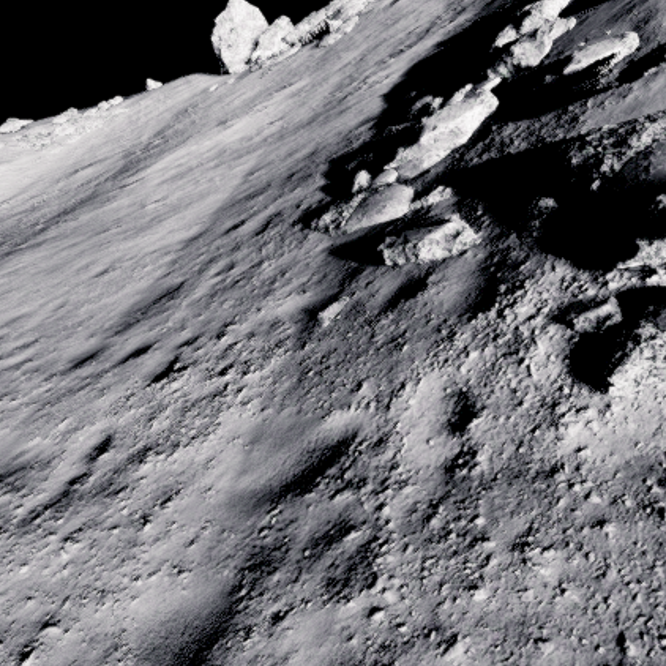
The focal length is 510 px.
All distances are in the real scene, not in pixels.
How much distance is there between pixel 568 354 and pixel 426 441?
4.47ft

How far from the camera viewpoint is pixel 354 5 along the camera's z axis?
24187mm

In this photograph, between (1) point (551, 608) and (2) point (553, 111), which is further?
(2) point (553, 111)

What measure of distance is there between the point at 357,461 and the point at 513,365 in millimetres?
1570

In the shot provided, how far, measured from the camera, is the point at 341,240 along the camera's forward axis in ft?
26.4

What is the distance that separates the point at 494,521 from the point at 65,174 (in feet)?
86.9

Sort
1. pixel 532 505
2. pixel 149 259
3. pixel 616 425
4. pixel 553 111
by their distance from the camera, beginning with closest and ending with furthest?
pixel 532 505 → pixel 616 425 → pixel 553 111 → pixel 149 259

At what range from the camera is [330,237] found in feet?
27.5

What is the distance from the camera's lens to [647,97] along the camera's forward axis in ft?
21.4

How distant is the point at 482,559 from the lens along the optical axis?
3.23 metres

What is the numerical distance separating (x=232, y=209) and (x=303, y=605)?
9.99 metres

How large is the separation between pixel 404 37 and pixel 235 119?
261 inches

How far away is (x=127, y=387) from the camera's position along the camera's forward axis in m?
6.62

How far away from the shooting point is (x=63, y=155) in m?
27.6

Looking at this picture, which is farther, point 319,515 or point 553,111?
point 553,111

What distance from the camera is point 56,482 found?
550cm

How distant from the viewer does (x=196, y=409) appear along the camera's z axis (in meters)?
5.80

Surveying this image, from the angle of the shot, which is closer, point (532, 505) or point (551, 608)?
point (551, 608)

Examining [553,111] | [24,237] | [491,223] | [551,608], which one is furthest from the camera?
[24,237]

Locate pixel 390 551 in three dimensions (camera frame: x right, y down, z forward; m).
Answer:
(0.41, 1.57, 3.52)

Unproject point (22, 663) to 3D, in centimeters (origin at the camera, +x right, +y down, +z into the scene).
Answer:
(-241, 257, 366)

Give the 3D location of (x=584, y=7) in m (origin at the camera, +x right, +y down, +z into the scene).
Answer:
(4.76, -6.12, 10.25)

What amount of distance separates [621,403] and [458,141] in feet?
18.4
